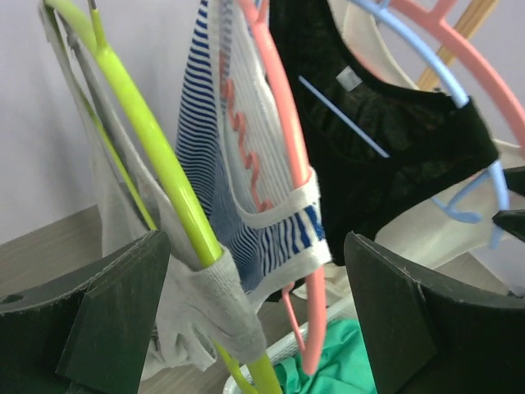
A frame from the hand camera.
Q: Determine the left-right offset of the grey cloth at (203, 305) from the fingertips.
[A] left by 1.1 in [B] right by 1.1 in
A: [A]
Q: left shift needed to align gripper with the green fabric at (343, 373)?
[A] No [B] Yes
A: [A]
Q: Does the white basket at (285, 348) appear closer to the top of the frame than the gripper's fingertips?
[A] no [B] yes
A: [A]
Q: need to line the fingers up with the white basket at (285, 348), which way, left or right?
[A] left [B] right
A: [B]
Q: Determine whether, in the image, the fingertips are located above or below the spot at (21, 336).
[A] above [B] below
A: [A]
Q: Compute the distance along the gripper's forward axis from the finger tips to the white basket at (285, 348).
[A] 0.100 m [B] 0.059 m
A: [B]
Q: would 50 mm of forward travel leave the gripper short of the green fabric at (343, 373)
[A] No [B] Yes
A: [A]
